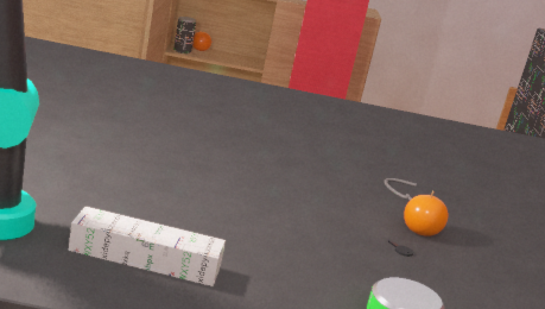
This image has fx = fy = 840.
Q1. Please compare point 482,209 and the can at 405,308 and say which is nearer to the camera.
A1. the can at 405,308

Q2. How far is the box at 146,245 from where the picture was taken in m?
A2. 0.966 metres

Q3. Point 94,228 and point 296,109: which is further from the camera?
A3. point 296,109

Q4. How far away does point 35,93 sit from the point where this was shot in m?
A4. 0.973 metres

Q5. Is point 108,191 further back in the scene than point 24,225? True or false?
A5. true

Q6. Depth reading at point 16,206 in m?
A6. 0.985 metres

